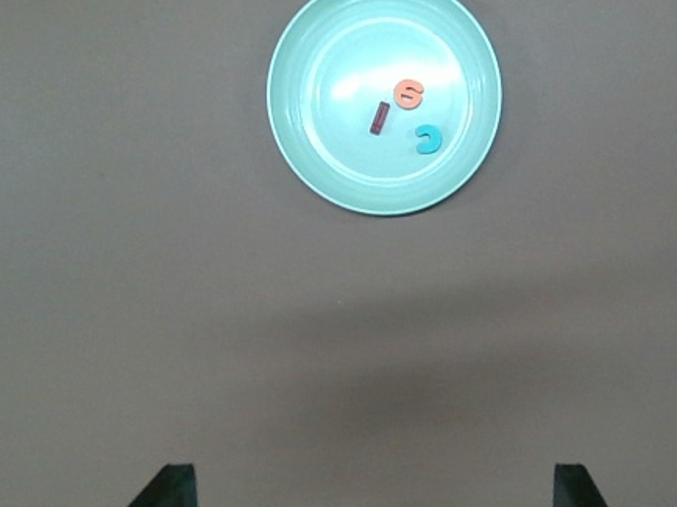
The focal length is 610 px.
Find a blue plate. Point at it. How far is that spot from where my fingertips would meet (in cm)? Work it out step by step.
Where the fingertips would meet: pixel (377, 477), depth ≈ 16.4 cm
Blue plate: pixel (376, 31), depth ≈ 51.5 cm
Forward = object depth - fingertip depth = 51.5 - 16.4 = 35.1 cm
Right of the fingertips ≈ -2.2 cm
Down from the fingertips ≈ -24.7 cm
Distance = √(forward² + right² + down²) = √(35.1² + (-2.2)² + (-24.7)²) = 43.0 cm
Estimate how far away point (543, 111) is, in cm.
53.4
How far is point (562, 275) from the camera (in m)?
0.554
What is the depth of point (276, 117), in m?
0.513
